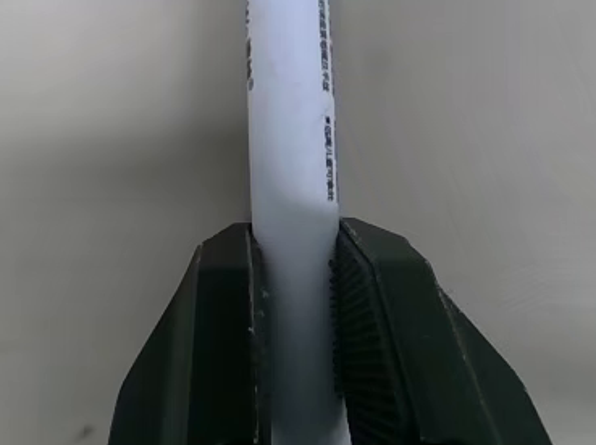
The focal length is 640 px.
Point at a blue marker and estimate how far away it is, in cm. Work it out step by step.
Pixel: (289, 105)
Opposite edges: (250, 188), (334, 183)
Size in pixels = √((334 - 250)² + (188 - 183)²) = 84 px
Real size ≈ 1.2 cm
Distance = focal length · real size / size in pixels = 640 · 1.2 / 84 = 9.1 cm
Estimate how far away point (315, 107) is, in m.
0.089
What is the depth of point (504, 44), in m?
0.109
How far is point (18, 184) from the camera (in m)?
0.116
